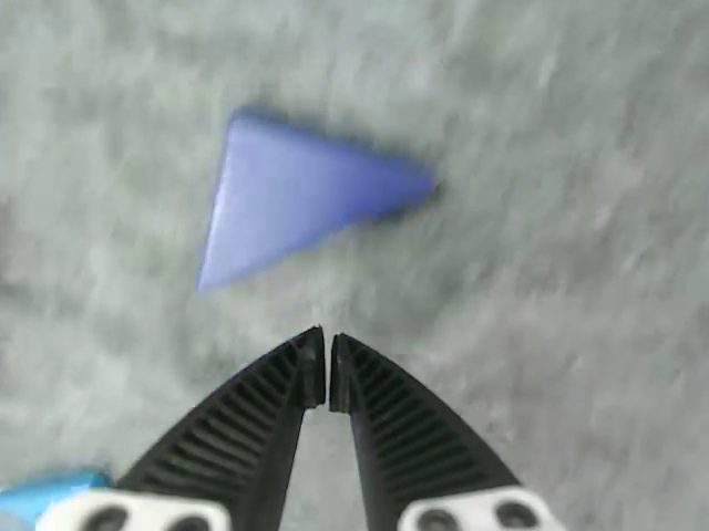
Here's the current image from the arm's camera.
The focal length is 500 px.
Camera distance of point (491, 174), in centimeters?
11.5 cm.
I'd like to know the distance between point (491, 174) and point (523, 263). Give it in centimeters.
2.5 cm.
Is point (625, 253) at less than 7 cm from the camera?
No.
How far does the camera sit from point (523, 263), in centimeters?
12.4 cm.
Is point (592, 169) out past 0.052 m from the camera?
Yes.
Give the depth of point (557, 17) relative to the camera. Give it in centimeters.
10.0 cm.
